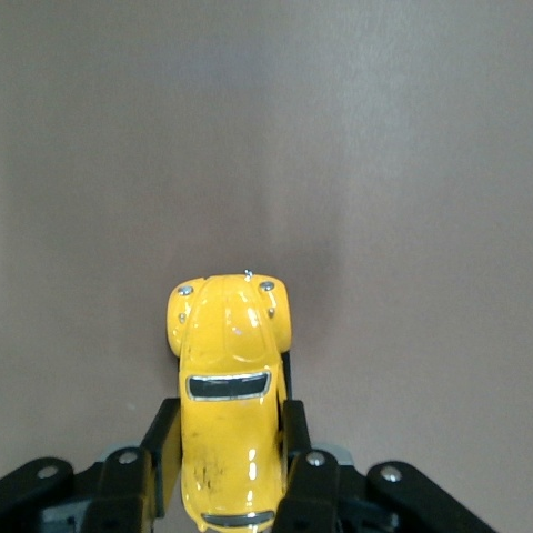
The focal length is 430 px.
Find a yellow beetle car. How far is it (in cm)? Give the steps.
Location: (228, 321)
Edges: (181, 402), (282, 402)
Size in pixels = 282 - 181 = 101 px
Physical size ≈ 3.5 cm
Depth = focal length × physical size / size in pixels = 430 × 3.5 / 101 = 14.9 cm
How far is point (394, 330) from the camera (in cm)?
17.5
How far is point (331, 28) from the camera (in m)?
0.172
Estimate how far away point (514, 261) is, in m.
0.174
